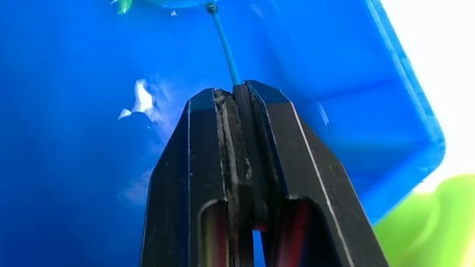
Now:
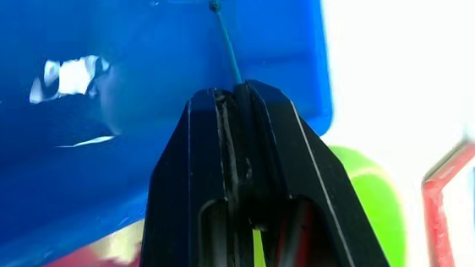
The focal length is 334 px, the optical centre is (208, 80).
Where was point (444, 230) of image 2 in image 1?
out of view
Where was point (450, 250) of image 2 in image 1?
out of view
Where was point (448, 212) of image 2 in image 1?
out of view
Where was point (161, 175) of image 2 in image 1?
on the gripper
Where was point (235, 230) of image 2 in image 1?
on the gripper
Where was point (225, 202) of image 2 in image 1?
on the gripper
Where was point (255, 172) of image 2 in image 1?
on the gripper
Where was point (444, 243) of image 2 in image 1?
out of view
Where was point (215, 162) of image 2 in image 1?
on the gripper
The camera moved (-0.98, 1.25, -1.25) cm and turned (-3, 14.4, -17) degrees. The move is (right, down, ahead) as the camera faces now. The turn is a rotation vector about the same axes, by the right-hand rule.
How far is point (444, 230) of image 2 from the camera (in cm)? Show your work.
In image 1: out of view, so can't triangulate
Depth ≈ 43.4 cm
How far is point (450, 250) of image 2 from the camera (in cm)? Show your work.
In image 1: out of view, so can't triangulate
Depth ≈ 43.9 cm
